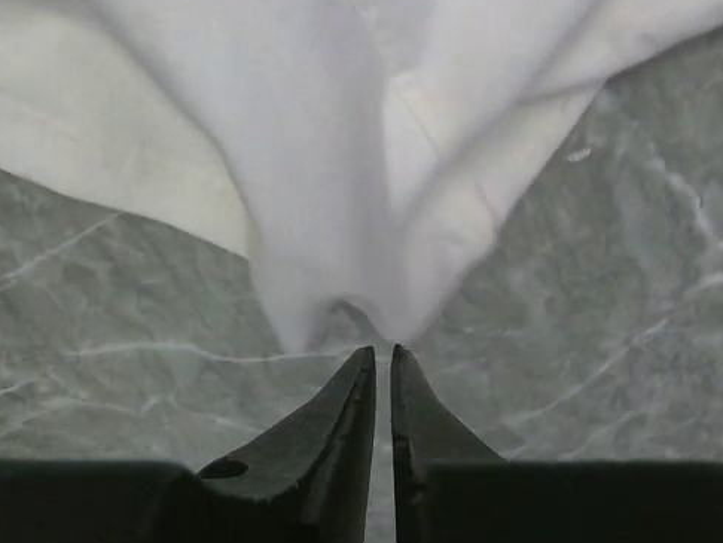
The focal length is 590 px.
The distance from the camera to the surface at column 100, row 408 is 23 centimeters.
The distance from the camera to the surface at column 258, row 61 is 17 centimeters.
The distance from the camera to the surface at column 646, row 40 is 19 centimeters.
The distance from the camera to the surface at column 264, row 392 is 24 centimeters.
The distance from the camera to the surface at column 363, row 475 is 9 centimeters.
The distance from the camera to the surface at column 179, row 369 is 23 centimeters.
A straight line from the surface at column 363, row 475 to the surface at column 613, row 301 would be 18 centimeters long.
